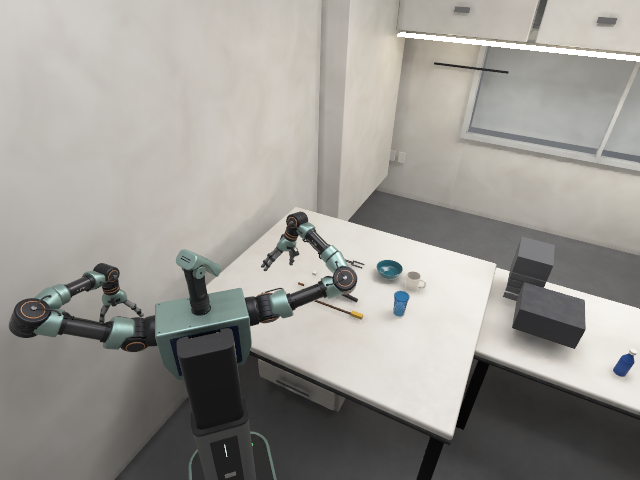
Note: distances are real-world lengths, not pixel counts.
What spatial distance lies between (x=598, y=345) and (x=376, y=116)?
2.613 metres

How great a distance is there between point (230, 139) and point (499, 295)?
1845 mm

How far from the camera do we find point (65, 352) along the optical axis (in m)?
1.775

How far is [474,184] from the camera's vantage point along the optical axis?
4.599 metres

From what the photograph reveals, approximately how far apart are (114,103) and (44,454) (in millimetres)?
1550

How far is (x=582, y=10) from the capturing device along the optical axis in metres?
3.075

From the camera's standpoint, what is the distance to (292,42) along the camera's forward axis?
268.1 centimetres

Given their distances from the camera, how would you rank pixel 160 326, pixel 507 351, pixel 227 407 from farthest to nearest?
pixel 507 351 → pixel 227 407 → pixel 160 326

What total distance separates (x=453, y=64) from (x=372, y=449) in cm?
353.8

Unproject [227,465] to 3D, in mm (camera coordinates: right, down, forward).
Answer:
(-377, 918, 1688)

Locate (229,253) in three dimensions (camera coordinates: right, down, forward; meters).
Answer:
(-0.591, 0.088, 2.707)

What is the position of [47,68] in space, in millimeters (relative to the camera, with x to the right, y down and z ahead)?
(-916, -577, 1393)

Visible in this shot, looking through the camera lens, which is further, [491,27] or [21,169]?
[491,27]

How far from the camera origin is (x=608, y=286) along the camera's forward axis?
12.395 feet

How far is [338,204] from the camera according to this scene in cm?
367.1

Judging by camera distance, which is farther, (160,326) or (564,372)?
(564,372)

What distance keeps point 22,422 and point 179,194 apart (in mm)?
1179

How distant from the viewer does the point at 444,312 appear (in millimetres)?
2172

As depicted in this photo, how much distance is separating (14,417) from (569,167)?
15.172 ft

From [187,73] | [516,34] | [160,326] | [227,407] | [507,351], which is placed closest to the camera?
[160,326]

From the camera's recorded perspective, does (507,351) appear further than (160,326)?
Yes

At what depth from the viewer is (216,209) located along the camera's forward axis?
8.038ft

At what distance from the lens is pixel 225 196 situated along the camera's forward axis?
2494 millimetres
